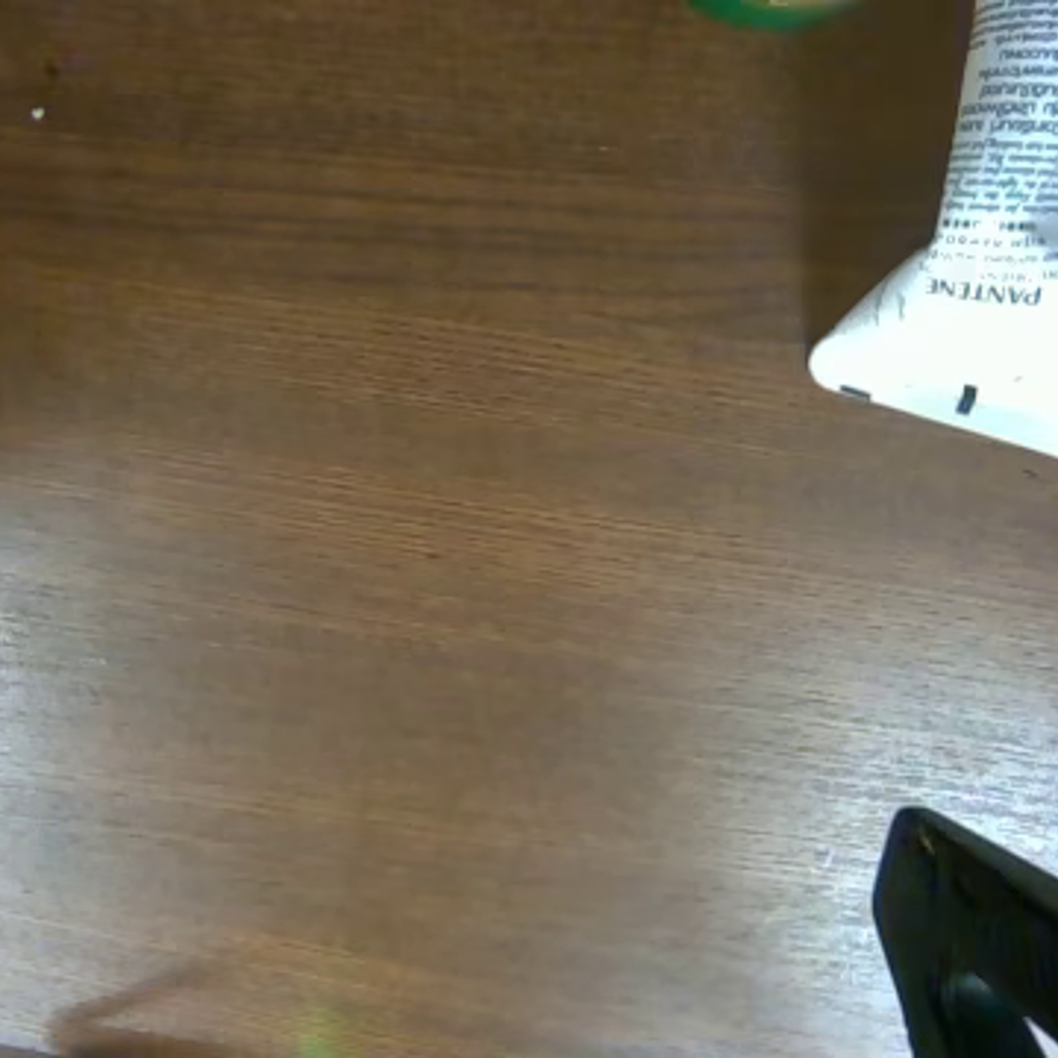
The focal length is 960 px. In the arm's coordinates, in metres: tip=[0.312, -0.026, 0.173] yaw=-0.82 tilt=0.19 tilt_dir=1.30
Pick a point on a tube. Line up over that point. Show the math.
Tube: pixel (994, 339)
Going straight down, the gripper lands at: (476, 462)
Gap right in the picture ≈ 0.114 m
Gap up in the picture ≈ 0.041 m
Picture right, in the arm's axes = (cos(yaw), sin(yaw)) = (cos(-0.82), sin(-0.82)) = (0.682, -0.731)
Picture up, in the arm's axes = (-sin(yaw), cos(yaw)) = (0.731, 0.682)
Move = gap right × picture right + gap up × picture up = 0.114 × (0.682, -0.731) + 0.041 × (0.731, 0.682) = (0.108, -0.055) m
New position = tip + move = (0.312, -0.026) + (0.108, -0.055) = (0.420, -0.081) m
Distance to move = √(0.108² + (-0.055)²) = 0.121 m
Lined up to begin with (within 0.02 m)? 0.121 ≥ 0.02, so no
